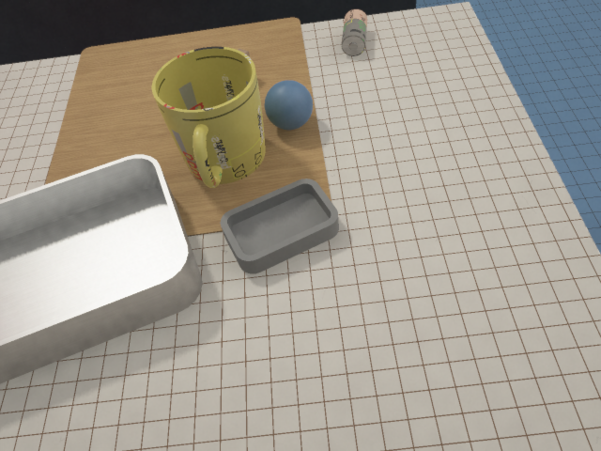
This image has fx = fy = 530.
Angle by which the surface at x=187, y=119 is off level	89°
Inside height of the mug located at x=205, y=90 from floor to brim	8.2 centimeters
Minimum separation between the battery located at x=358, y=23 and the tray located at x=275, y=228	19.9 centimeters
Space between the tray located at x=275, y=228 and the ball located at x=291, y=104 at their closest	6.9 centimeters
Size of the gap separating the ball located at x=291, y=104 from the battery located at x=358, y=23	9.6 centimeters
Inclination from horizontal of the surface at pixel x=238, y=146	86°
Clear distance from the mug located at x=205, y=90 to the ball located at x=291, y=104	0.9 centimeters
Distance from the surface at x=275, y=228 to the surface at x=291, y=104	12.1 centimeters
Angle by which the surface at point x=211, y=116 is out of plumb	1°
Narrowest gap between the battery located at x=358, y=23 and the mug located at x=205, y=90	14.3 centimeters
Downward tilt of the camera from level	52°
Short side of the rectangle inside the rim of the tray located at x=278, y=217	4.5 centimeters
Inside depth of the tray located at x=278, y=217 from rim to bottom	1.2 centimeters
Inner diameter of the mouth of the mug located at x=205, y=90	8.0 centimeters
